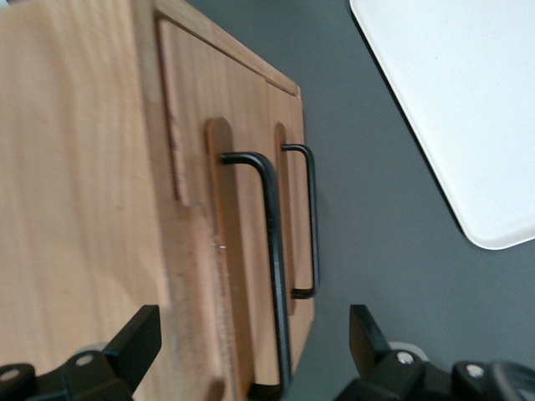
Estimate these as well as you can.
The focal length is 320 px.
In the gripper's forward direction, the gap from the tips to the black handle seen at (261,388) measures 0.052 m.
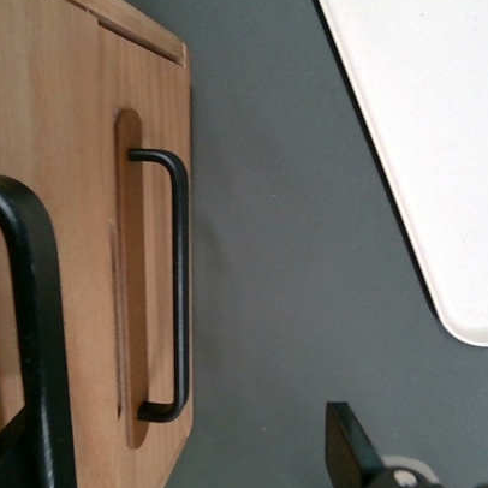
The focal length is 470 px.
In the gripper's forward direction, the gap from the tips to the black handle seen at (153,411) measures 0.130 m.
